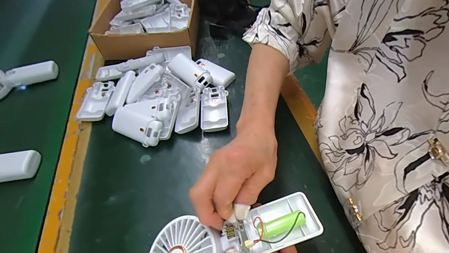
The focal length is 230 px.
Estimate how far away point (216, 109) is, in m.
0.395
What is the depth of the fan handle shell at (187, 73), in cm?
45.2
